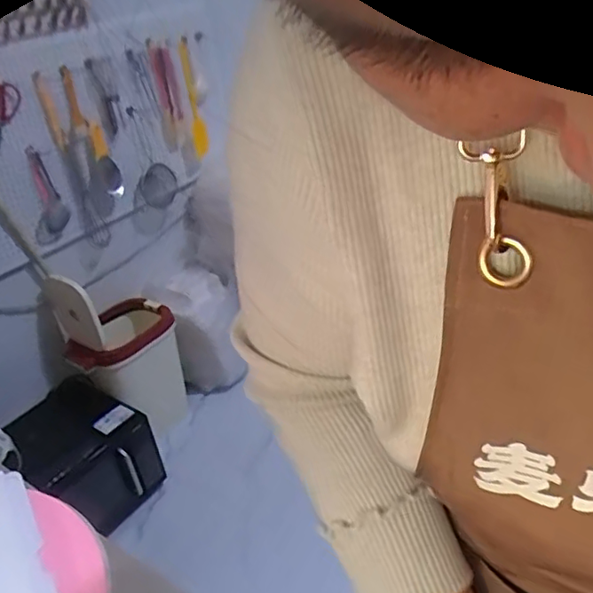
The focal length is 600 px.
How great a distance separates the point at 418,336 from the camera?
11.15 inches

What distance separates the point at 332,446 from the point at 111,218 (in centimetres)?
137.4

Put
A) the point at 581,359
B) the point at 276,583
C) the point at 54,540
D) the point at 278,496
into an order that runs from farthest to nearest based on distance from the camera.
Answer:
the point at 278,496
the point at 276,583
the point at 54,540
the point at 581,359

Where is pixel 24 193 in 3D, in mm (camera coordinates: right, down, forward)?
(-650, -247, 1440)

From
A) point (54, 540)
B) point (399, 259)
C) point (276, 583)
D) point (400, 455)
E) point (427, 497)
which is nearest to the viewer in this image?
point (399, 259)

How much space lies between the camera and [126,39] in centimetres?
161.1

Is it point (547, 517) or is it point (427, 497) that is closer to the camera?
point (547, 517)

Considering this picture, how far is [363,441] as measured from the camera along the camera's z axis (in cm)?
40.9

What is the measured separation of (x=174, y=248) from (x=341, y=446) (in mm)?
1468

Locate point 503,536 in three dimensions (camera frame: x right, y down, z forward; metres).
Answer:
(0.105, 0.122, 0.306)

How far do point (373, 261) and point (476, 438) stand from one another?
3.84 inches

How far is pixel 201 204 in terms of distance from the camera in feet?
6.023

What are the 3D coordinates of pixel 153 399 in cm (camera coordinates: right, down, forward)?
(-38.2, 27.3, 160.8)

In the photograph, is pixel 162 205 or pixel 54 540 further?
pixel 162 205

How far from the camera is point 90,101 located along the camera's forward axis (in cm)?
153.7

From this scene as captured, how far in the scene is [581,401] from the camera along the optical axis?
0.244m

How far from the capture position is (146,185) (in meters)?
1.677

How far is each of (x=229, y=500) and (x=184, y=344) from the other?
0.470 m

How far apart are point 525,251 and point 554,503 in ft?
0.400

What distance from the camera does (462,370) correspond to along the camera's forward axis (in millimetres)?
270

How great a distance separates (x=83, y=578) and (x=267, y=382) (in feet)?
0.666

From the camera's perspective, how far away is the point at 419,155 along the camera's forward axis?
0.804 feet

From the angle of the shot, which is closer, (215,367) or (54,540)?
(54,540)
